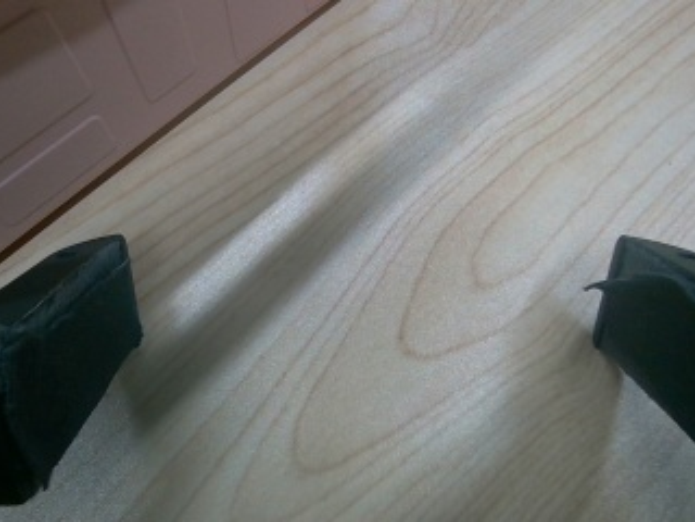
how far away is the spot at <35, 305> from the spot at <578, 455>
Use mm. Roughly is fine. The distance from the spot at <578, 455> to the spot at <35, 305> is 94 mm.
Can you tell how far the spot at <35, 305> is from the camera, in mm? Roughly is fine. The image puts the spot at <35, 305> at a depth of 59 mm.
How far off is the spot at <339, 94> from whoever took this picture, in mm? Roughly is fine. The camera sees the spot at <339, 94> at a depth of 120 mm.
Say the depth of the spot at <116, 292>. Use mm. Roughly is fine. The distance between the camera and the spot at <116, 292> comes out to 76 mm.
